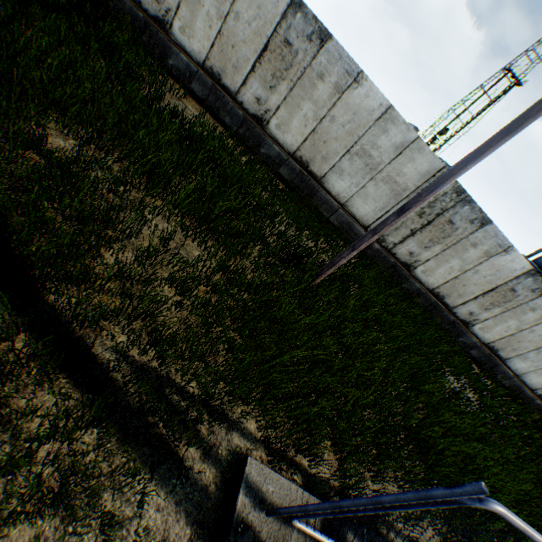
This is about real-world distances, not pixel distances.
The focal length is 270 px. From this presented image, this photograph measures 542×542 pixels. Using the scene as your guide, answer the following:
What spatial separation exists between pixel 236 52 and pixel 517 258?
11.0m

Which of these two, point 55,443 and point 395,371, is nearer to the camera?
point 55,443

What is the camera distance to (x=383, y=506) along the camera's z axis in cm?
218

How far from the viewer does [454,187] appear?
8.39 metres

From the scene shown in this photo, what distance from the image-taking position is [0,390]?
224 centimetres

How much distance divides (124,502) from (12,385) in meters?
1.42

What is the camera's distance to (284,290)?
5012 millimetres

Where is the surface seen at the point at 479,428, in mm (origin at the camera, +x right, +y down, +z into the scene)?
(5666, 4264, 7355)

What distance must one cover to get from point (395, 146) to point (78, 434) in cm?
948

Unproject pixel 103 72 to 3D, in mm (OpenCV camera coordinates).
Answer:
(-3281, -3896, 5316)

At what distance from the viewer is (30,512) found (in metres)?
1.97

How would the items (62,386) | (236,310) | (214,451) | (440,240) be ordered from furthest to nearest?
(440,240) > (236,310) > (214,451) > (62,386)

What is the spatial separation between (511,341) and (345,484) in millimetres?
11281

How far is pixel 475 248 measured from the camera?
9.27 metres

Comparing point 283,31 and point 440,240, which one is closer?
point 283,31

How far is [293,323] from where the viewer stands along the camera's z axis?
16.6ft

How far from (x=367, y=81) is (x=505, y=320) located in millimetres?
10070

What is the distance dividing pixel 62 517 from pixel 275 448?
2155mm

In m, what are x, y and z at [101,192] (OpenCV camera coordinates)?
(-2.51, -1.16, 4.00)

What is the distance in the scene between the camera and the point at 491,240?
9.00 meters

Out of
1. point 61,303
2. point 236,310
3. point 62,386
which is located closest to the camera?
point 62,386

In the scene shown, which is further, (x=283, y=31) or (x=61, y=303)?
(x=283, y=31)
